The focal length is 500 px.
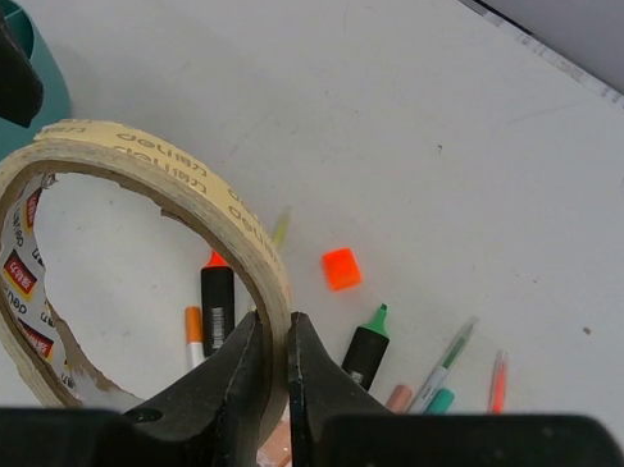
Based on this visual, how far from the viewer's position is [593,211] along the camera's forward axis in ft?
1.51

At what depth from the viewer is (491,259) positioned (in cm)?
43.7

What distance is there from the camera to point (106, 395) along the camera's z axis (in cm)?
15.0

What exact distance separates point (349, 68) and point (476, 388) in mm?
337

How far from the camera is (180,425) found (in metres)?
0.07

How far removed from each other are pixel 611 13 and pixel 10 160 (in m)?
0.57

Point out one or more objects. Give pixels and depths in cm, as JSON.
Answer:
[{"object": "orange square", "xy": [337, 269], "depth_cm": 41.8}, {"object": "tan tape roll", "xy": [133, 161], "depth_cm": 11.0}]

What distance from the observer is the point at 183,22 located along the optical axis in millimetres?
556

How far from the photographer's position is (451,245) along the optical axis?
442mm

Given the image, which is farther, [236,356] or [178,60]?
[178,60]

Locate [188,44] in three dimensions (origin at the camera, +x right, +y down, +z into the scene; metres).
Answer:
(-0.131, -0.200, 0.542)

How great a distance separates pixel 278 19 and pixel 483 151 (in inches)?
10.34

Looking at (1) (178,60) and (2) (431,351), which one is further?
(1) (178,60)

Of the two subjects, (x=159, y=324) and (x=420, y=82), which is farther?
(x=420, y=82)

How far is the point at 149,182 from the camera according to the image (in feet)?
0.36

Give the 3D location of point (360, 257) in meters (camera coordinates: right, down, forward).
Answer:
(0.042, 0.021, 0.434)

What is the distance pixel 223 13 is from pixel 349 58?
150 millimetres

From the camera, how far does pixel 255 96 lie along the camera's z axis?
20.15 inches
